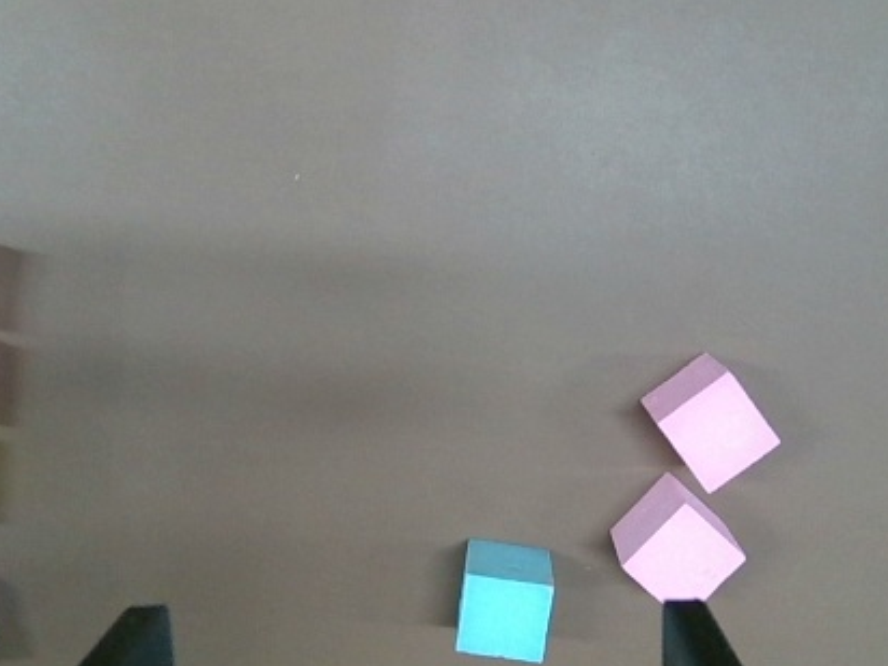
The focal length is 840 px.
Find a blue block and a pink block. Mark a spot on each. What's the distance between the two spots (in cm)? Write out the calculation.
Blue block: at (509, 587), depth ≈ 57.1 cm
Pink block: at (701, 408), depth ≈ 54.6 cm
Gap across the image ≈ 17.7 cm
Depth gap = 57.1 − 54.6 = 2.5 cm
Straight-line distance = √(gap across the image² + depth gap²) = √(17.7² + 2.5²) = 17.9 cm
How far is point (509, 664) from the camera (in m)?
0.64
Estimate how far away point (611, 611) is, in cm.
62.9
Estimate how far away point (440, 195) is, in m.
0.58
